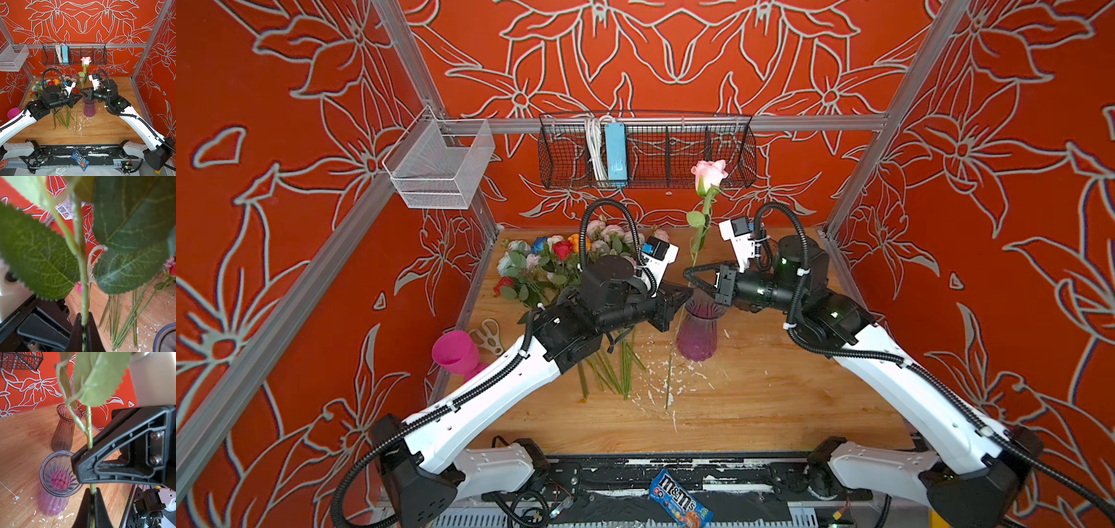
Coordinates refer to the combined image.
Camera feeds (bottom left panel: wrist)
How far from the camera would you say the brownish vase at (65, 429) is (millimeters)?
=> 415 millimeters
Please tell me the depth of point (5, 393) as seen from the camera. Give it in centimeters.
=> 47.6 centimeters
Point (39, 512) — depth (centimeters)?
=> 34.0 centimeters
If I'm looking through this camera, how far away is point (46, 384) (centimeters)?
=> 60.5 centimeters
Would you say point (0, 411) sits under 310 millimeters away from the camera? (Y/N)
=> N
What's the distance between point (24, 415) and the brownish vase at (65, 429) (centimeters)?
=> 32.0 centimeters
